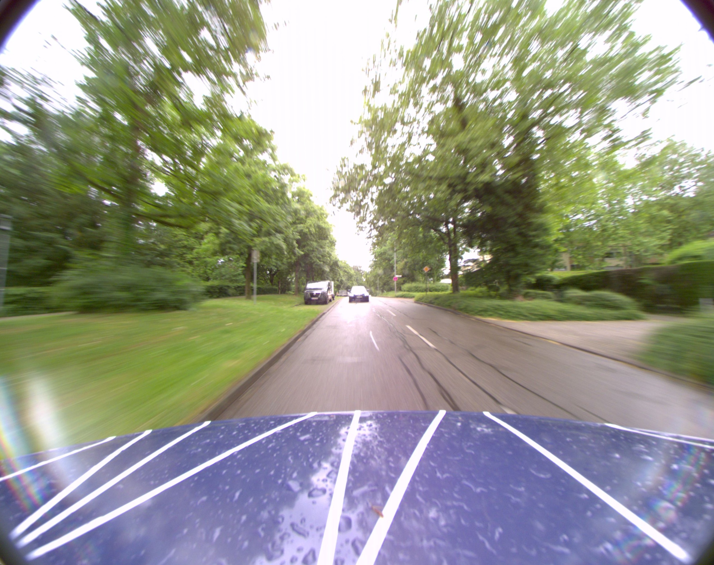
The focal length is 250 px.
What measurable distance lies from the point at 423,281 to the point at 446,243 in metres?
20.7

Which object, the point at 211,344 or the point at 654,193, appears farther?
the point at 654,193

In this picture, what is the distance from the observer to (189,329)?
6463 millimetres

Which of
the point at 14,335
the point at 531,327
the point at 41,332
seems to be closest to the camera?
the point at 14,335

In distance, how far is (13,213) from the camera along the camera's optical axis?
11.6 meters

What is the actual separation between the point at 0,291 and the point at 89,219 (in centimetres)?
509

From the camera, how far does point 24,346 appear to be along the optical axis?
4334mm

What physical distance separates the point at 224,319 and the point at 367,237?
11739mm

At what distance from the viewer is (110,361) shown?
13.9ft

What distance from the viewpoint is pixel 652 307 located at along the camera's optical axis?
1137cm

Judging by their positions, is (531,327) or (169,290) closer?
(169,290)

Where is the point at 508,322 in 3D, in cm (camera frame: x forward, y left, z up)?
(1045, -625, -155)

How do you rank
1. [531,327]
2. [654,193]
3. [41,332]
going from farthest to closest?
[654,193], [531,327], [41,332]

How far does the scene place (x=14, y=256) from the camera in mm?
11237

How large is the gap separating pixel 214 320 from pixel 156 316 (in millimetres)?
1483

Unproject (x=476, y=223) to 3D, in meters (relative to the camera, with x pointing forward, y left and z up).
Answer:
(15.78, -7.40, 3.86)

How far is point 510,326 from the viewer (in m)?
9.58

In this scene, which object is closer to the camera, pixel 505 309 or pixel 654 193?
pixel 505 309

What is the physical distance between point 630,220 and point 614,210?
239 cm

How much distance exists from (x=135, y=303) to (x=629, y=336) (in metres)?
14.5

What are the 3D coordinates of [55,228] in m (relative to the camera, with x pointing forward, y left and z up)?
(12.79, 15.46, 2.87)

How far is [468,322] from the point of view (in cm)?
1098

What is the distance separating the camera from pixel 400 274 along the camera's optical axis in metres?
41.5
